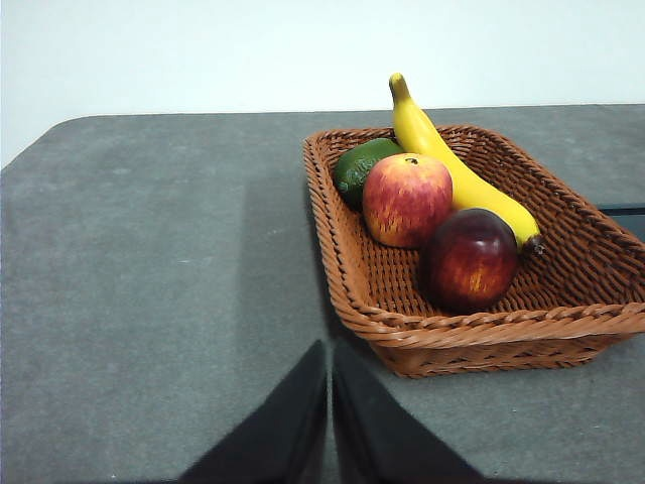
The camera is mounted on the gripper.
[request] Please tell me the depth of the basket located at [347, 261] as seen from the camera.
[reply] approximately 10.2in
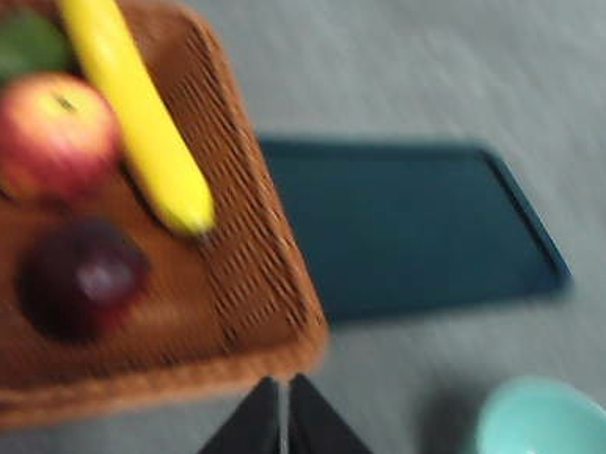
[request] Please tell me the depth of the green fruit located at [7, 54] as seen from the camera.
[reply] approximately 16.1in
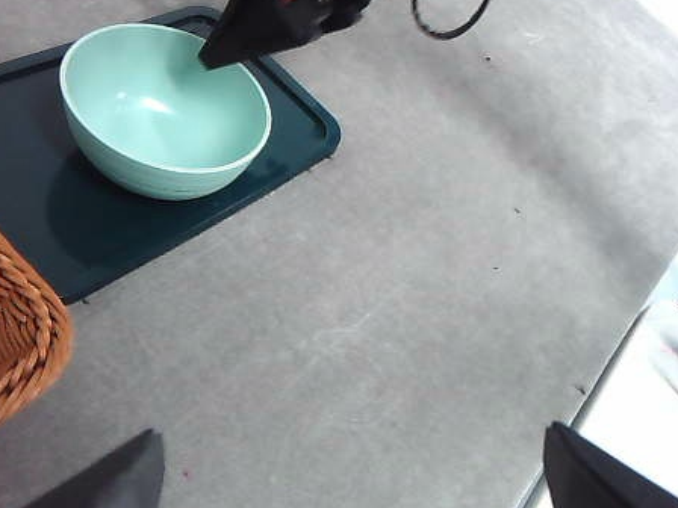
[request] Please tell me the depth of the bowl located at [165, 105] as seen from the camera.
[reply] approximately 18.8in
